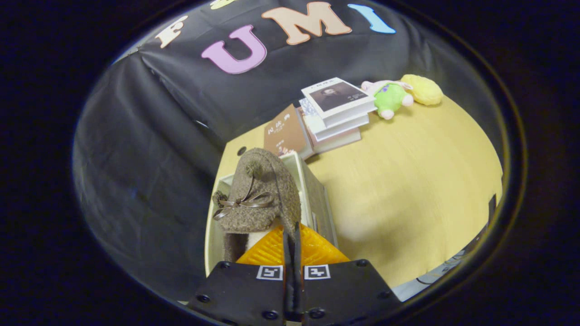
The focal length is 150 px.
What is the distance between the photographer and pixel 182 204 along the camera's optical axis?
1.825 feet

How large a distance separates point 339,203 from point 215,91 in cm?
82.9

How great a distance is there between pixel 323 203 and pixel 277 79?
687 mm

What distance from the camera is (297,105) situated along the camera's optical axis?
2.399 feet

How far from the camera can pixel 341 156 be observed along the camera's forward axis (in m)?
0.390

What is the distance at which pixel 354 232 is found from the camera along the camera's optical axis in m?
0.272

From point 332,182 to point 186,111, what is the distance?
3.023ft

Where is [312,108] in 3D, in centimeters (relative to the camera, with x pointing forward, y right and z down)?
(45.2, 6.2, -22.9)

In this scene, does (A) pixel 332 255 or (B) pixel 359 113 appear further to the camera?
(B) pixel 359 113

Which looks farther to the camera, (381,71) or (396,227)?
(381,71)

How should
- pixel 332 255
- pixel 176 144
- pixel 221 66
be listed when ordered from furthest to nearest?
pixel 176 144, pixel 221 66, pixel 332 255

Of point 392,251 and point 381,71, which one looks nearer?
point 392,251

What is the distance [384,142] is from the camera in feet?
1.159

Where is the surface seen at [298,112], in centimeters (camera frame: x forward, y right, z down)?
(47.5, 1.6, -21.9)

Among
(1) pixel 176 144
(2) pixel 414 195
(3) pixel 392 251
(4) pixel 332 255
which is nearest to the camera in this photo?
(4) pixel 332 255

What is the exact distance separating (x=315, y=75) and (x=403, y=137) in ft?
1.771

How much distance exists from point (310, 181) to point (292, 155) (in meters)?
0.058

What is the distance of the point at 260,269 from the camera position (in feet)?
0.215

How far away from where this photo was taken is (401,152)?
1.041 feet

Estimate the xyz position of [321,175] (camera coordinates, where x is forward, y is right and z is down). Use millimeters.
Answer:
(387, 75, 20)

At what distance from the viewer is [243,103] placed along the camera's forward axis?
701mm

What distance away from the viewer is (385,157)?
33.5 centimetres

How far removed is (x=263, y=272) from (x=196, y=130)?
2.967 feet
